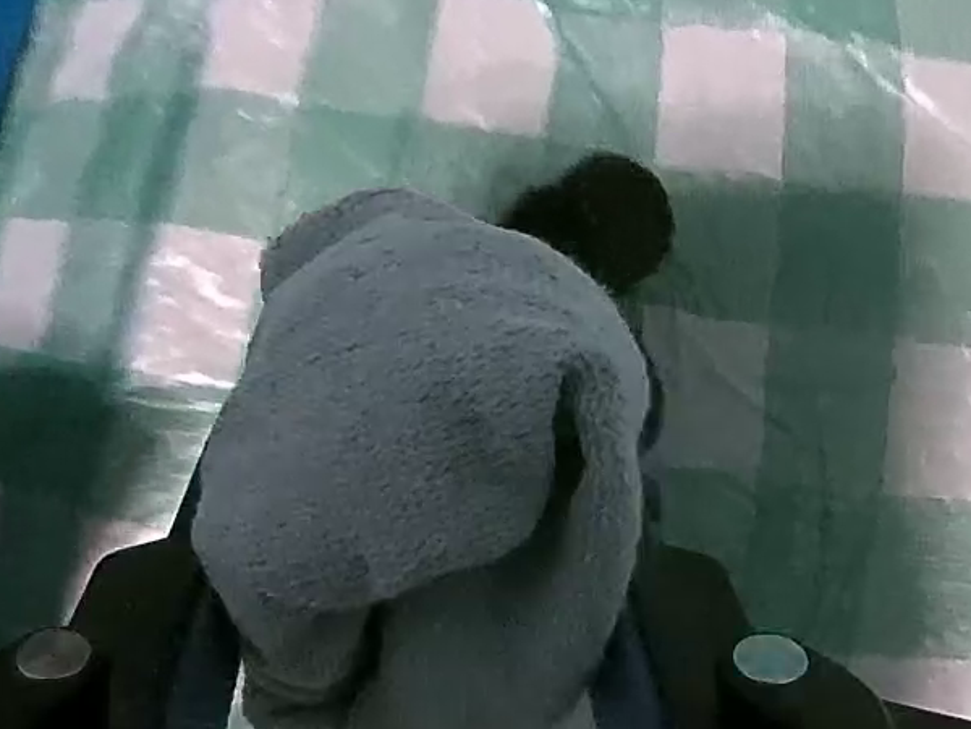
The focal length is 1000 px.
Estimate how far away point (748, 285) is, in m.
0.211
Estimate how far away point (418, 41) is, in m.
0.237
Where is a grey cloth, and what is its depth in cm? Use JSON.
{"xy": [416, 486], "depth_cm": 7.9}
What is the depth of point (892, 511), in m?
0.189
